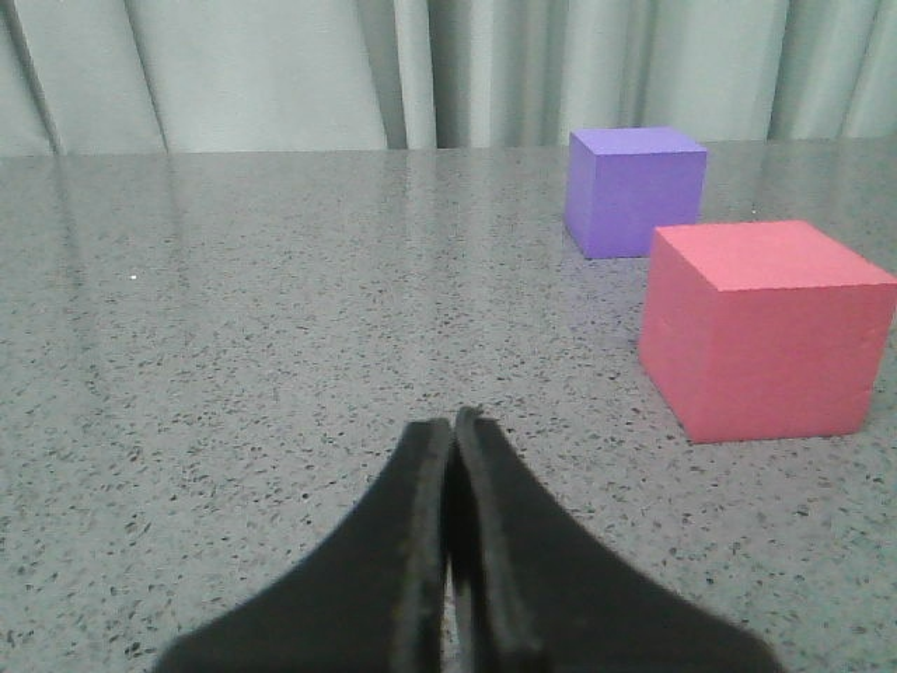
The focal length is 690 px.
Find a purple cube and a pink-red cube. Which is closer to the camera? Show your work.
Purple cube: pixel (634, 178), depth ≈ 36.9 cm
Pink-red cube: pixel (767, 316), depth ≈ 22.0 cm
Depths: 22.0 < 36.9
Closer: pink-red cube
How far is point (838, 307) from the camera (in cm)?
22.0
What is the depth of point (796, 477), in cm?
22.3
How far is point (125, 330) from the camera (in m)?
0.320
